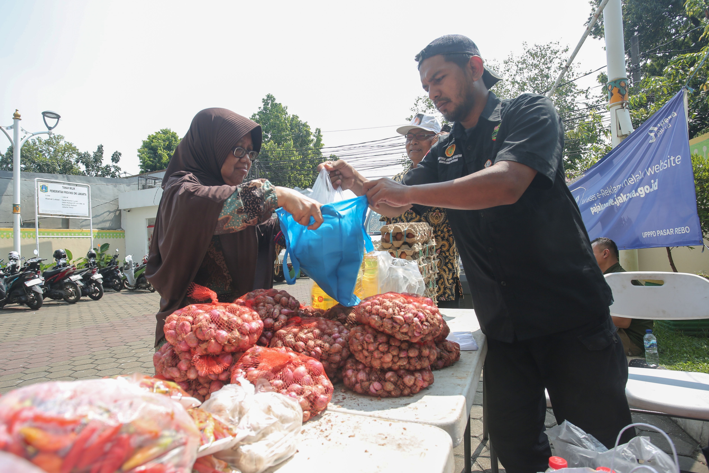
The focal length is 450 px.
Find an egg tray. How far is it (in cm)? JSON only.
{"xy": [405, 230], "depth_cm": 267.2}
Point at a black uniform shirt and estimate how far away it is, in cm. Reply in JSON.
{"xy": [522, 232], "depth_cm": 130.6}
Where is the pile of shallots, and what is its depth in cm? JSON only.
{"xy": [396, 345], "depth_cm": 109.7}
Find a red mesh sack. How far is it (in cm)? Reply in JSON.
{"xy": [287, 376], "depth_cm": 94.2}
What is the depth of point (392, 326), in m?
1.081
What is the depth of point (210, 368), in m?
0.956
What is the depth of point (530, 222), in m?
1.300
